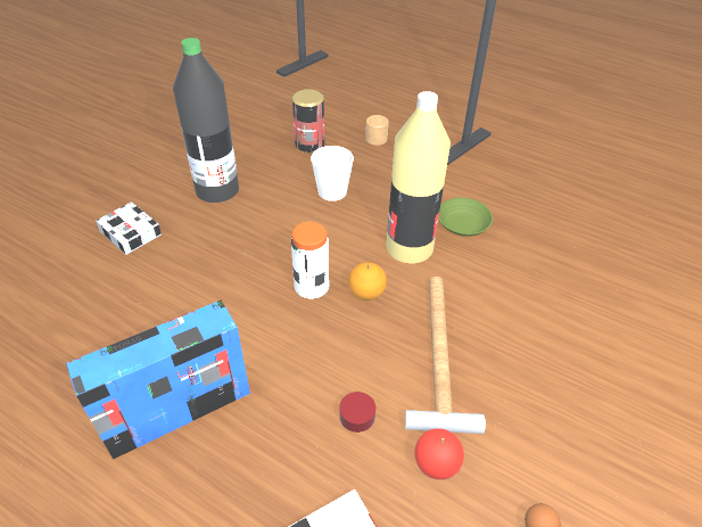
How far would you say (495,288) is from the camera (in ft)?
3.408

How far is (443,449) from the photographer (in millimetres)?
764

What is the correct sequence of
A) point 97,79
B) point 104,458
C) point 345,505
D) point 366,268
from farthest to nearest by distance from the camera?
point 97,79 → point 366,268 → point 104,458 → point 345,505

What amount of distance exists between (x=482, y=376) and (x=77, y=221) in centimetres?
80.0

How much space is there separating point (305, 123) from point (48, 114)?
63.2cm

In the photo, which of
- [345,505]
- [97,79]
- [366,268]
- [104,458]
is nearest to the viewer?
[345,505]

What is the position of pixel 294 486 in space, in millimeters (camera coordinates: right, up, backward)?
(-75, -294, -787)

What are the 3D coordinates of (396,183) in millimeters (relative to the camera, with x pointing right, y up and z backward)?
(75, 131, -975)

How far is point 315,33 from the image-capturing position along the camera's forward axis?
1.719 metres

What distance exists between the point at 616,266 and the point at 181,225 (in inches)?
31.95

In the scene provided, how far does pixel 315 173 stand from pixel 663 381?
2.295 feet

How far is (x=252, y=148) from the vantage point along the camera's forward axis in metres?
1.318

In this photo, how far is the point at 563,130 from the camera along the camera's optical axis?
139.1cm

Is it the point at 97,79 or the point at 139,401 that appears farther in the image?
the point at 97,79

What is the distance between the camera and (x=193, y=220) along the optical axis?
1.150m

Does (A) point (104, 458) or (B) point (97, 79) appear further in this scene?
(B) point (97, 79)

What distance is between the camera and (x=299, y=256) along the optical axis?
3.088 ft

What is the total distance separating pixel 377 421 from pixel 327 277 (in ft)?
0.851

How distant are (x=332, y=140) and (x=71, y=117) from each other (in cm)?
61.4

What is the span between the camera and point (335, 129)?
1377 millimetres

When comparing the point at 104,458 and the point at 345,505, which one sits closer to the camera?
the point at 345,505

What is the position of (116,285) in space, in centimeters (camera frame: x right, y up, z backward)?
(-40.4, -3.7, -103.0)

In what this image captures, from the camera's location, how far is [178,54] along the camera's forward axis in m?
1.617
